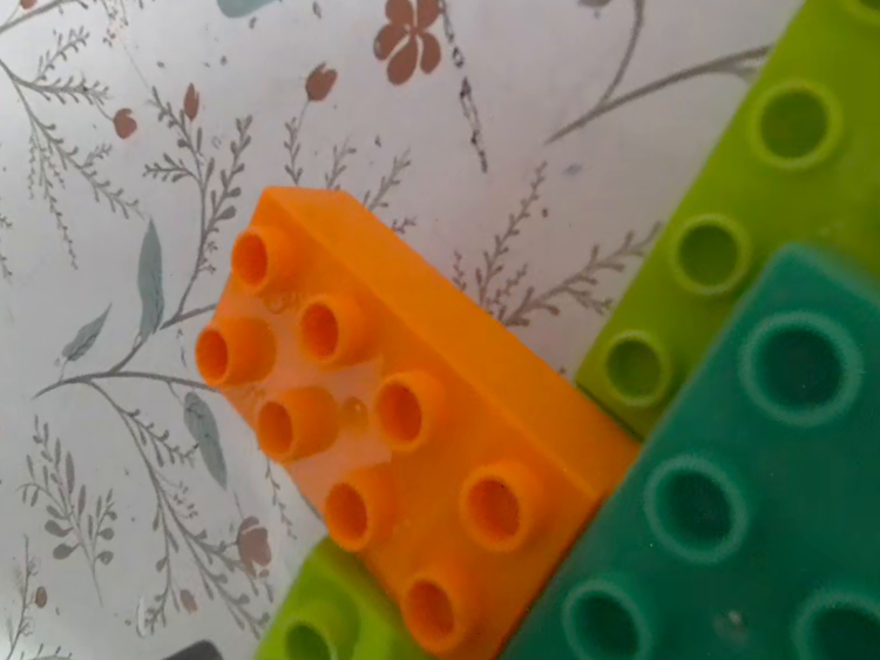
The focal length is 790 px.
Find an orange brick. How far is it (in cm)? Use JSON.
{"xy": [451, 457], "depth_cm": 9.2}
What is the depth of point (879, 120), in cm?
8.0
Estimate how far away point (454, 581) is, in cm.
8.9
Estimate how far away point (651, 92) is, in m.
0.120
